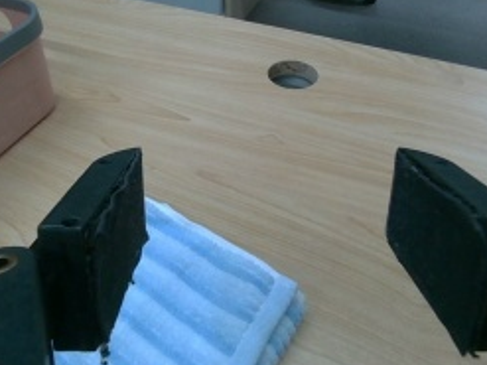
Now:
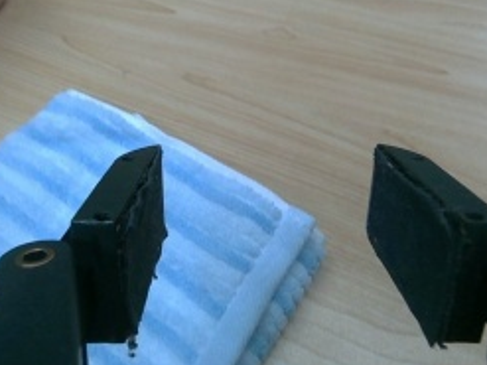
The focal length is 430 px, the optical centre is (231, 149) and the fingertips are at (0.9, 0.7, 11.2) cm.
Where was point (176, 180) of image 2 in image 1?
[197, 255]
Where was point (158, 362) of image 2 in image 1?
out of view
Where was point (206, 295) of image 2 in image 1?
[221, 339]
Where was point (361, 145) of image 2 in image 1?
[333, 229]
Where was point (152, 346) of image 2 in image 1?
out of view
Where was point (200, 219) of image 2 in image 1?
[215, 285]
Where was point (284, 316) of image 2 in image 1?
[277, 356]
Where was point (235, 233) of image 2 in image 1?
[241, 294]
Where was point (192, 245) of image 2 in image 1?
[209, 304]
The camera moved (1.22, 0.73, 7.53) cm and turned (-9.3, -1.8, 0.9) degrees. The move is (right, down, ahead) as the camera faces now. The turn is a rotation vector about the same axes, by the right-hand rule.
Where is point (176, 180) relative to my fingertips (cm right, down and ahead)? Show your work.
In image 1: (197, 255)
Lens distortion: small
Without the rotation = (197, 255) rotated by (9.3, 1.8, -0.9) degrees = (212, 183)
Shift in x = 212 − 176 = 36 px
Pixels from centre = 212 − 231 = -19 px
Depth = (focal length × move right − pixels from centre × move ahead) ÷ shift = (430 × 1.22 − (-19) × 7.53) ÷ 36 = (524.6 − (-143.07)) ÷ 36 = 667.67 ÷ 36 = 18.5 cm
Right of the camera = (x − centre x) × depth ÷ focal length = (176 − 231) × 18.5 ÷ 430 = -2.4 cm
Down from the camera = (y − centre y) × depth ÷ focal length = (180 − 149) × 18.5 ÷ 430 = 1.3 cm
From the fingertips = (right, down, depth) − fingertips = (-2.4, 1.3, 18.5) − (0.9, 0.7, 11.2) = (-3.3, 0.6, 7.3) cm
Is that point where the fingertips would close? no
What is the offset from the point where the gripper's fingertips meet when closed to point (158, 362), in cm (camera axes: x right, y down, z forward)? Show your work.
In image 1: out of view, so can't triangulate
Depth by eye ≈ 14.7 cm
Right of the camera = (x − centre x) × depth ÷ focal length = (158 − 231) × 14.7 ÷ 430 = -2.5 cm
Down from the camera = (y − centre y) × depth ÷ focal length = (362 − 149) × 14.7 ÷ 430 = 7.3 cm
From the fingertips = (right, down, depth) − fingertips = (-2.5, 7.3, 14.7) − (0.9, 0.7, 11.2) = (-3.4, 6.6, 3.5) cm
Is that point where the fingertips would close? no
